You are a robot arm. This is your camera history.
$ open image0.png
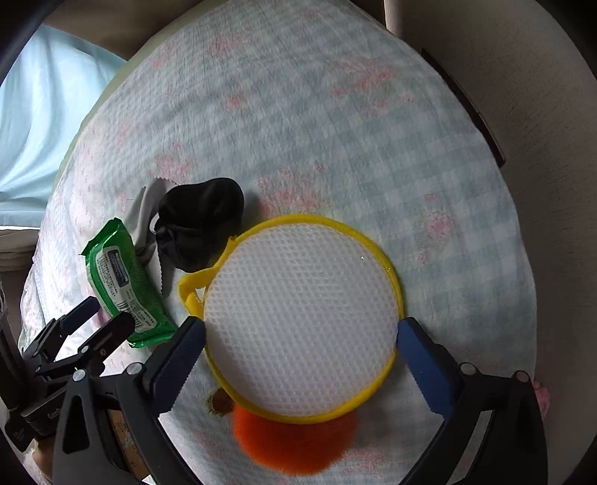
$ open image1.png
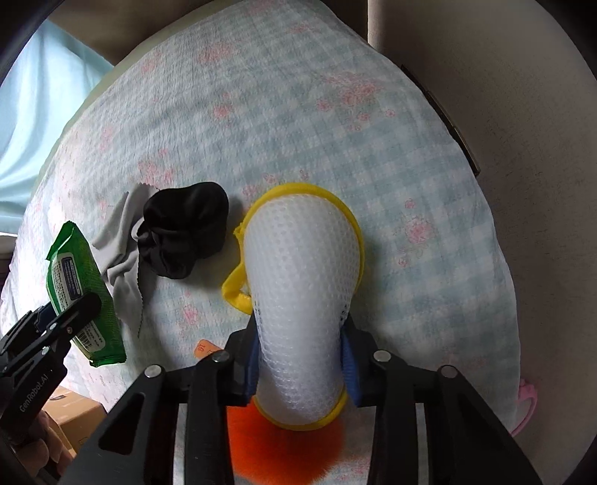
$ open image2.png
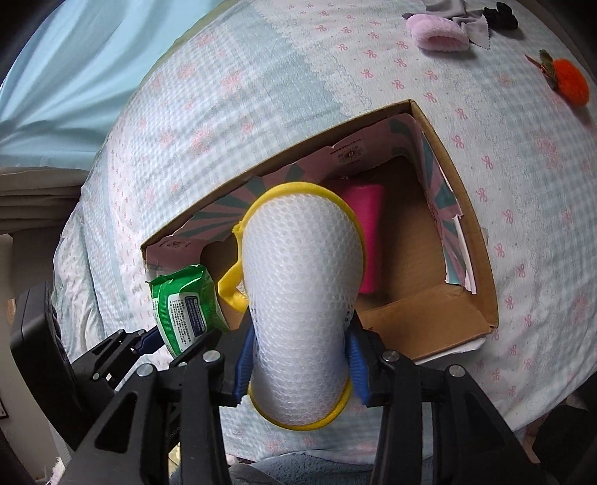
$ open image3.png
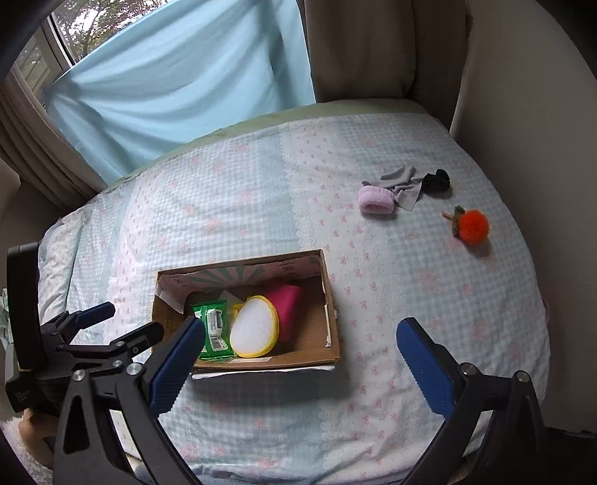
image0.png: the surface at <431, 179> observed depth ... 4 inches
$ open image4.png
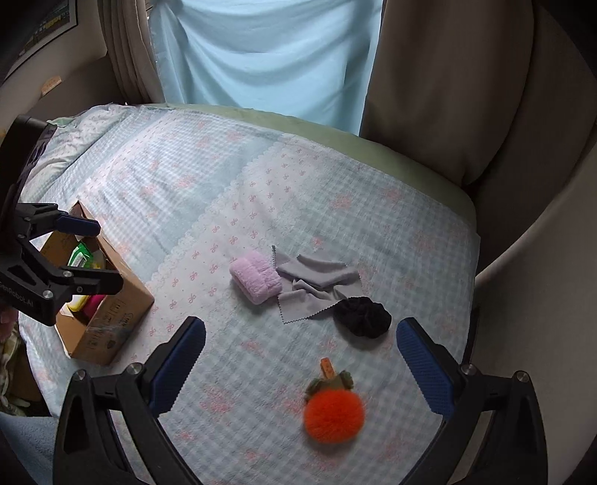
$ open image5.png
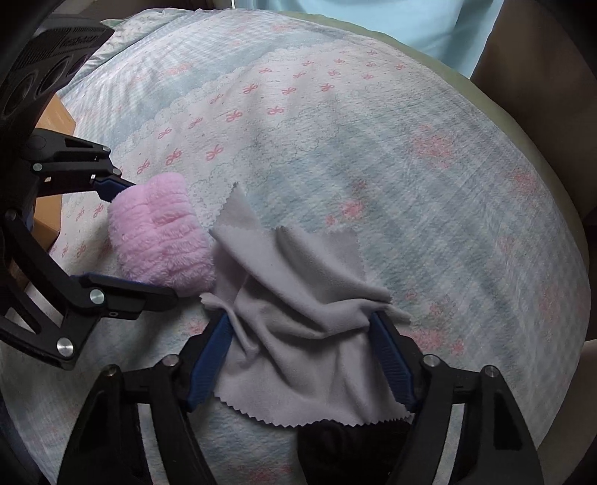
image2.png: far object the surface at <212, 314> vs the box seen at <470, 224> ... the surface at <212, 314>
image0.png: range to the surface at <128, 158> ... 7 inches
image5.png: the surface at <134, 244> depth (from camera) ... 3 inches
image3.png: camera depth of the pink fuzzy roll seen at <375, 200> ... 17 inches
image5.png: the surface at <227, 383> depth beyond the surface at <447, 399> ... 2 inches
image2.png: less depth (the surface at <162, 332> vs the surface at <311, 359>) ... the surface at <311, 359>
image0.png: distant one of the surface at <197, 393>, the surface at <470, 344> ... the surface at <197, 393>
